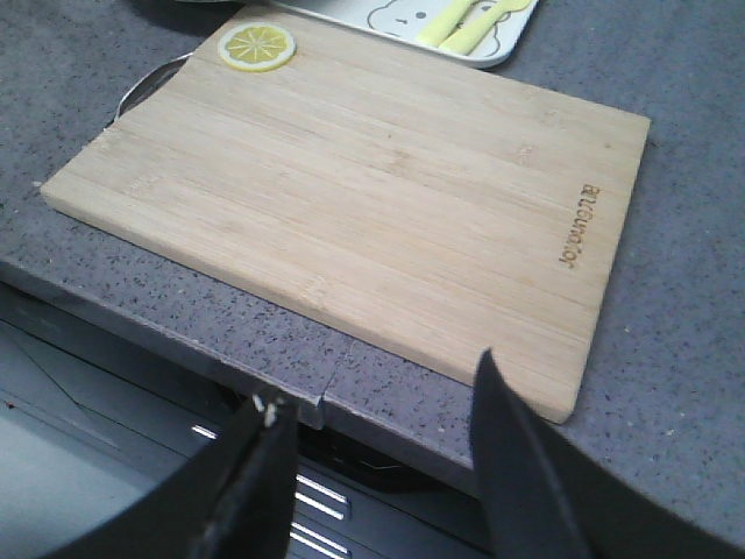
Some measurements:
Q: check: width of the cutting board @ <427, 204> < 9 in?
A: No
